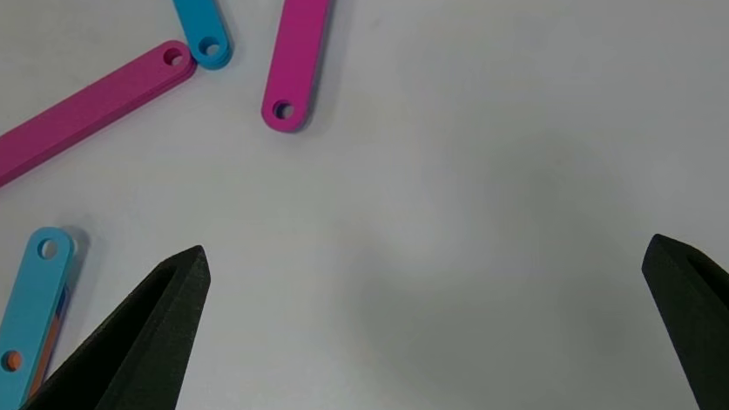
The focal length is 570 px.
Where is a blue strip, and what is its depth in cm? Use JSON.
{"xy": [40, 280], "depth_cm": 24.5}
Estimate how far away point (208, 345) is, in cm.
24.8
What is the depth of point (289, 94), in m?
0.252
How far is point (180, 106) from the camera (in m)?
0.267
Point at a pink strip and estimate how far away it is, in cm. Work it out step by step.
Pixel: (132, 85)
Edge pixels: (58, 103), (79, 140)
Span in the image = √((79 - 58)² + (140 - 103)²) = 43 px
Actual span ≈ 2.0 cm
Distance = focal length × actual span / span in the image = 570 × 2.0 / 43 = 26.5 cm
